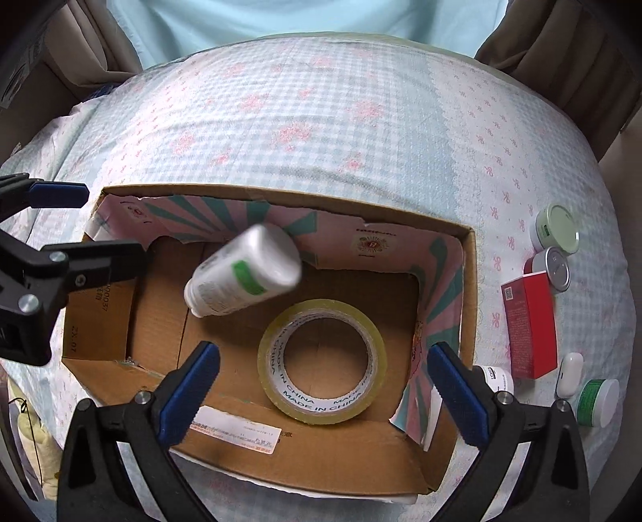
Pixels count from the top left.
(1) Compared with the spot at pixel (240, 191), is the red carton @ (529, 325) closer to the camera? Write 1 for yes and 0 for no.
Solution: 0
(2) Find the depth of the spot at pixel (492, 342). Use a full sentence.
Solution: From where the picture was taken, the spot at pixel (492, 342) is about 20.1 centimeters away.
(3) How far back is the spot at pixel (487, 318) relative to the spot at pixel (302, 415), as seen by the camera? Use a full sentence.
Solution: The range offset of the spot at pixel (487, 318) beyond the spot at pixel (302, 415) is 4.7 centimeters.
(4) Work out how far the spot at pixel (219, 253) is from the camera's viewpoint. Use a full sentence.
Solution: The spot at pixel (219, 253) is at a depth of 17.2 centimeters.
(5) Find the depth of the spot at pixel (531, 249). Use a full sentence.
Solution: From the lens, the spot at pixel (531, 249) is about 21.8 centimeters away.
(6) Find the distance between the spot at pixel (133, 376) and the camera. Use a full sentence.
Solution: Looking through the camera, the spot at pixel (133, 376) is about 17.1 centimeters away.
